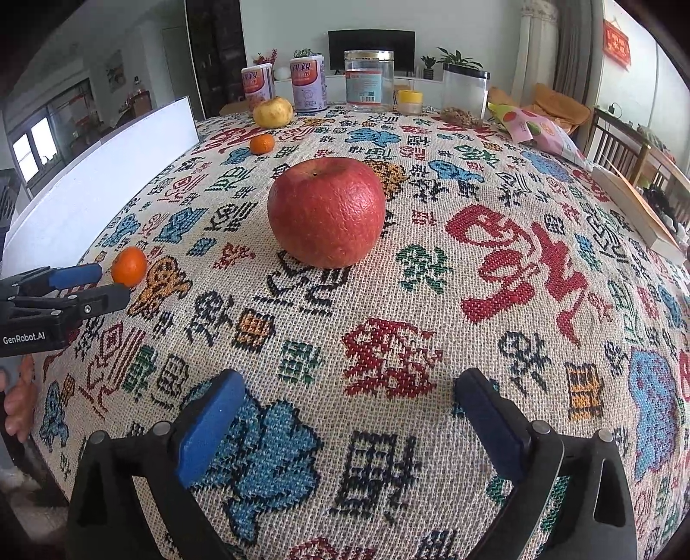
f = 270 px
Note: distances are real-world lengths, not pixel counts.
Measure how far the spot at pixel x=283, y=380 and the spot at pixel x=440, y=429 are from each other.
roughly 7.1 cm
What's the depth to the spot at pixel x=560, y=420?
Its depth is about 8.8 cm.
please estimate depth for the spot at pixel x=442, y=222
The camera is 18.0 cm from the spot at pixel x=442, y=222.
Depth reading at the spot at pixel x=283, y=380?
I'd estimate 11.3 cm.
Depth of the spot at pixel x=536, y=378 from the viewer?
Roughly 10.5 cm from the viewpoint.
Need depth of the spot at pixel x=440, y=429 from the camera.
Roughly 9.6 cm.
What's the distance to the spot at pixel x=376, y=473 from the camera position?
It's about 8.7 cm away.
